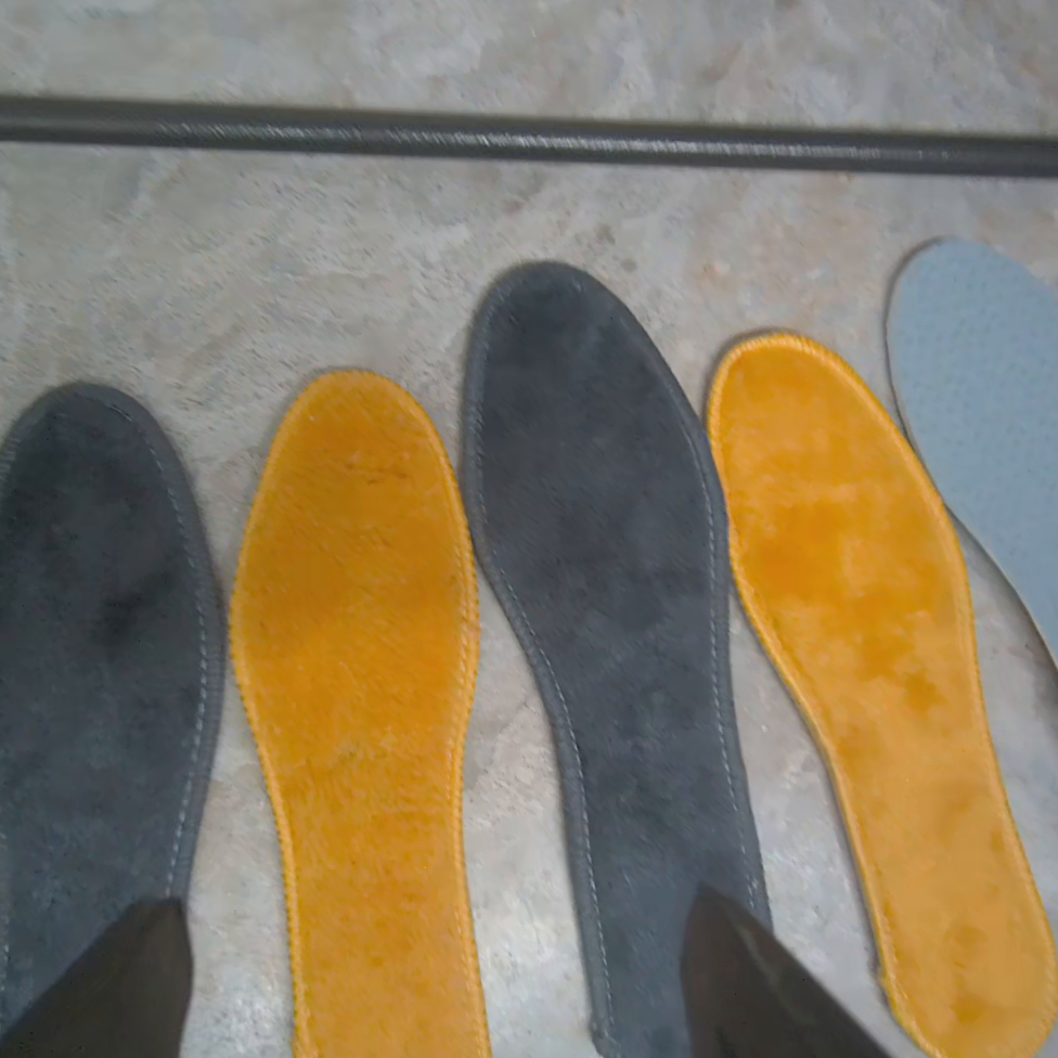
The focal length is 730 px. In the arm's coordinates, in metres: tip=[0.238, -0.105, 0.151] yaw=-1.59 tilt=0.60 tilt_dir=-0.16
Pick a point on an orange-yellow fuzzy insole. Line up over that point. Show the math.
Orange-yellow fuzzy insole: at (839, 530)
Going straight down, the gripper lands at: (398, 735)
Error right in the picture ≈ 0.154 m
Error up in the picture ≈ 0.063 m
Picture right, in the arm's axes = (cos(yaw), sin(yaw)) = (cos(-1.59), sin(-1.59)) = (-0.019, -1.000)
Picture up, in the arm's axes = (-sin(yaw), cos(yaw)) = (1.000, -0.019)
Move = error right * picture right + error up * picture up = 0.154 * (-0.019, -1.000) + 0.063 * (1.000, -0.019) = (0.060, -0.155) m
New position = tip + move = (0.238, -0.105) + (0.060, -0.155) = (0.298, -0.260) m
Distance to move = sqrt(0.060^2 + (-0.155)^2) = 0.166 m
Lined up before moving (within 0.02 m)? 0.166 >= 0.02, so no
